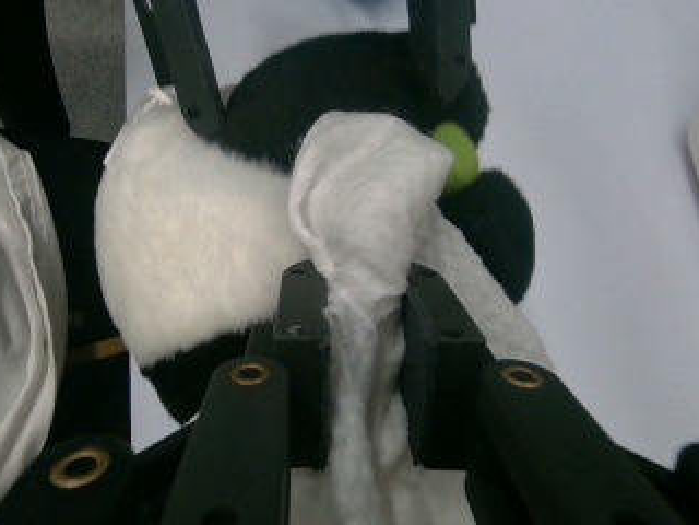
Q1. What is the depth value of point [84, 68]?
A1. approx. 123.2 centimeters

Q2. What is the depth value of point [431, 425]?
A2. approx. 7.6 centimeters

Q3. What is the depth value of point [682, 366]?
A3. approx. 24.1 centimeters

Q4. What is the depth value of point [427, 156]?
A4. approx. 9.1 centimeters

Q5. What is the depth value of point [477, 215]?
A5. approx. 11.9 centimeters

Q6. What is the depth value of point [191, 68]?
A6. approx. 11.4 centimeters

